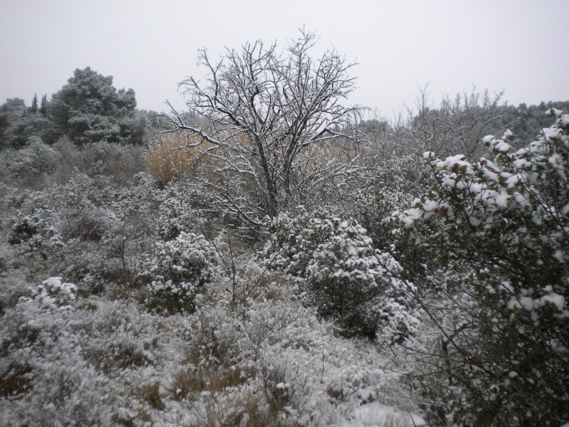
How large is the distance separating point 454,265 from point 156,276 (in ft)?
14.1

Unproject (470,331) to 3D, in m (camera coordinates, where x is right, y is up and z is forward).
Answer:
(1.70, -1.08, 2.69)

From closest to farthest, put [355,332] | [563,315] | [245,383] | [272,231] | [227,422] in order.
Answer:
[563,315] < [227,422] < [245,383] < [355,332] < [272,231]

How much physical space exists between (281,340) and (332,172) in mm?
4856

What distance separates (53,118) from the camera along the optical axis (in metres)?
22.0

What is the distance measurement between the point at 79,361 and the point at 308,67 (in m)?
6.78

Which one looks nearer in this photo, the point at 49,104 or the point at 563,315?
the point at 563,315

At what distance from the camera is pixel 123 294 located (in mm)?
4582

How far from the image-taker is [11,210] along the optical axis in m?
8.30

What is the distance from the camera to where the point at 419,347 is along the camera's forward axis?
11.1 feet

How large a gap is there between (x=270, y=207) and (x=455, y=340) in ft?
15.4

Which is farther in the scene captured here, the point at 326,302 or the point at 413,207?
the point at 326,302

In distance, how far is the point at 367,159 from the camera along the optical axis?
12.0 meters

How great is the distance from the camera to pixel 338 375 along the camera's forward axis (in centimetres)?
301

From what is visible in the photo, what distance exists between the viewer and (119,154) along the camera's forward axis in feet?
51.5

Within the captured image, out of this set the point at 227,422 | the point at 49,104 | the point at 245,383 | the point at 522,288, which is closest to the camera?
the point at 522,288

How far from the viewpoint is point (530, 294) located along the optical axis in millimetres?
1733

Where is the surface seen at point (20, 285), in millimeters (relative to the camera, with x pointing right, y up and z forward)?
(-3558, -972, 3959)

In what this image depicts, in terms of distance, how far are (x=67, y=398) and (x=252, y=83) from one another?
6287 millimetres

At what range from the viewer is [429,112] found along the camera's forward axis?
15773mm

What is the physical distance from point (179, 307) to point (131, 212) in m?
4.99

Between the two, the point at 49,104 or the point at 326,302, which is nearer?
the point at 326,302

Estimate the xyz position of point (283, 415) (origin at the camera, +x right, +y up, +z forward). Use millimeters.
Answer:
(-9, -1663, 2416)
